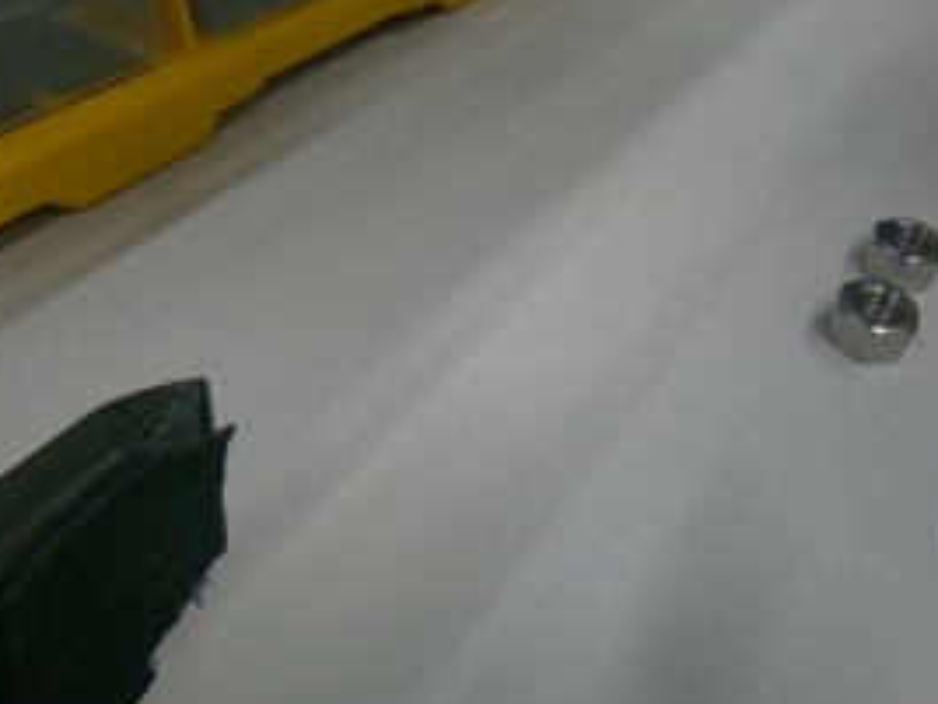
To fit around the nut at pixel (x=873, y=313), the fingers should spread 2 cm.
The nut at pixel (x=873, y=313) appears at a camera distance of 21 cm.
